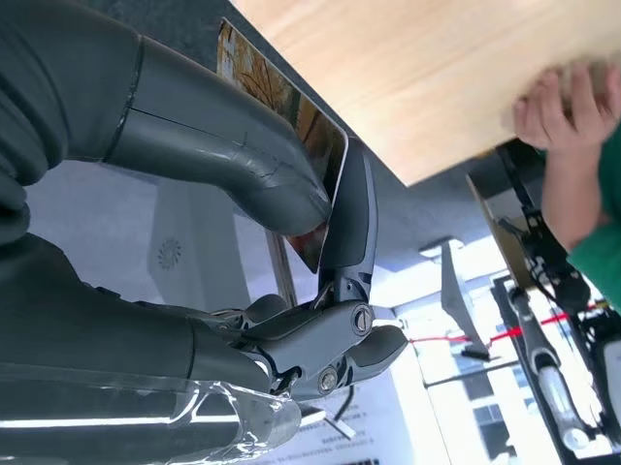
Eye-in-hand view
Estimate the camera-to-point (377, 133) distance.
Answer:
465 mm.
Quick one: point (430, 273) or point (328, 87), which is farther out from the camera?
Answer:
Point (430, 273).
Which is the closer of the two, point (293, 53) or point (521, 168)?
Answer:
Point (293, 53).
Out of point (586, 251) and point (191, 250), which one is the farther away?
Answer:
Point (191, 250).
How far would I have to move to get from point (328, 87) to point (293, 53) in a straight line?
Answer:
54 mm.
